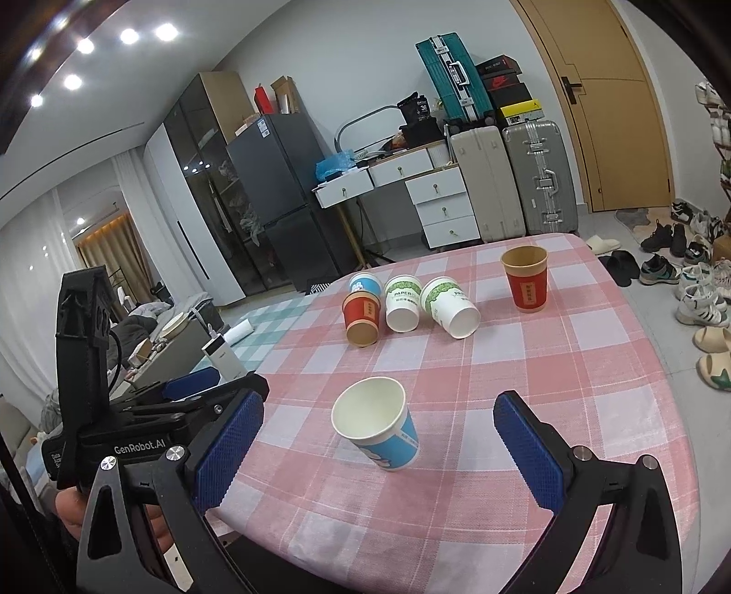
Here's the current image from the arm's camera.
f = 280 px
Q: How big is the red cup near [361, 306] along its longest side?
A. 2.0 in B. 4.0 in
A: B
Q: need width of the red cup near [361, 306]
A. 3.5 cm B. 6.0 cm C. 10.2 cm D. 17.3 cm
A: B
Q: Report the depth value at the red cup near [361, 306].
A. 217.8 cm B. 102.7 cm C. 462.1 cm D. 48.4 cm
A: D
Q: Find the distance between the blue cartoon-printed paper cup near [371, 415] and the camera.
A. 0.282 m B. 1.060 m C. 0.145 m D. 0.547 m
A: A
